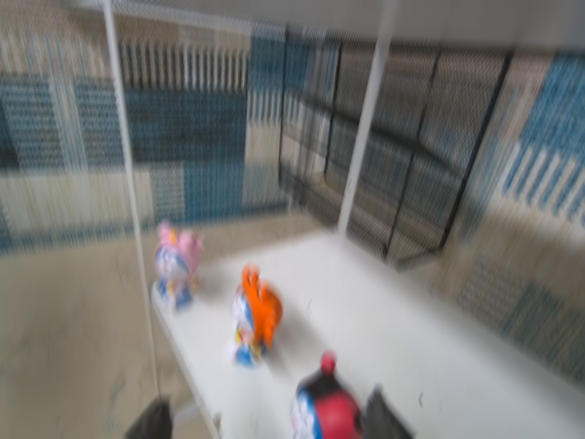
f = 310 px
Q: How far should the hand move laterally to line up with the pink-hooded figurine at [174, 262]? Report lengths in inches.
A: 2.2 inches left
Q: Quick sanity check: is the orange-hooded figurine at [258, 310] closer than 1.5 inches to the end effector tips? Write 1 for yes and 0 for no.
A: 0
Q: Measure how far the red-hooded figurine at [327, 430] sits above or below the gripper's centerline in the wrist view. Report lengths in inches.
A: 0.7 inches down
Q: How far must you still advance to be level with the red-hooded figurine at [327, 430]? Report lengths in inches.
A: 0.4 inches
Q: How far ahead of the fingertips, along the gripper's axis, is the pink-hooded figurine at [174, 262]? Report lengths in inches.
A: 4.2 inches
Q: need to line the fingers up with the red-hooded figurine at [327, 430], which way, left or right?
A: right
